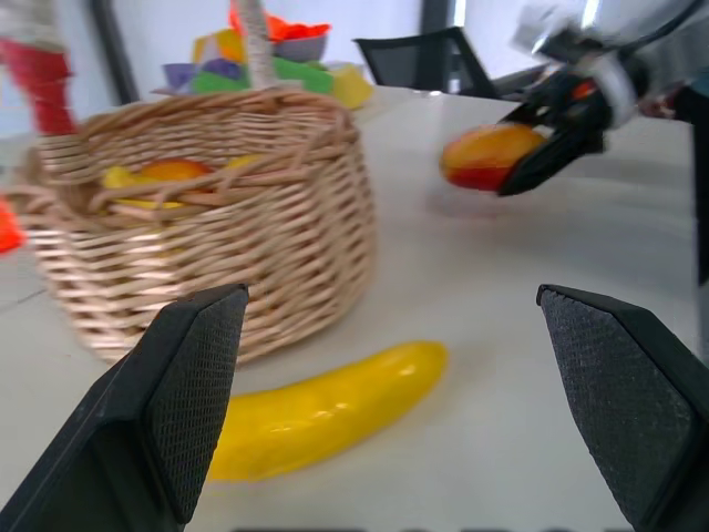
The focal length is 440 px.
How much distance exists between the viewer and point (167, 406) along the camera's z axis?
6.4cm

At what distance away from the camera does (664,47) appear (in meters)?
0.293

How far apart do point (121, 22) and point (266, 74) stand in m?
0.785

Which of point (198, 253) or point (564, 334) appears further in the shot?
point (198, 253)

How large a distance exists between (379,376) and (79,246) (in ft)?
0.461

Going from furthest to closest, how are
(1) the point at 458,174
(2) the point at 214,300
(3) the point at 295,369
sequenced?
(1) the point at 458,174
(3) the point at 295,369
(2) the point at 214,300

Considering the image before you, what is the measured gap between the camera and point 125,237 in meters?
0.183

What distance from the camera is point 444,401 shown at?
208mm

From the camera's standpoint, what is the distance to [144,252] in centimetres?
18.6

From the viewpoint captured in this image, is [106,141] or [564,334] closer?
[564,334]

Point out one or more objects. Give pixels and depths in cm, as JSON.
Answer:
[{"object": "banana", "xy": [320, 408], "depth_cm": 18.0}]

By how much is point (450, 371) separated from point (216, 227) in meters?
0.134

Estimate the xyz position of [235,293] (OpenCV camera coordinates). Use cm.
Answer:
(-2.5, 0.5, 9.5)

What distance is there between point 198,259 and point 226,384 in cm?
11.6

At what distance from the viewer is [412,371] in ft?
0.656

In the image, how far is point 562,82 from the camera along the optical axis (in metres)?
0.325

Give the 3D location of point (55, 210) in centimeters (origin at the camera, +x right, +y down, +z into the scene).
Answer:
(-12.3, -2.4, 18.1)

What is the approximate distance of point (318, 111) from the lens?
0.990 feet
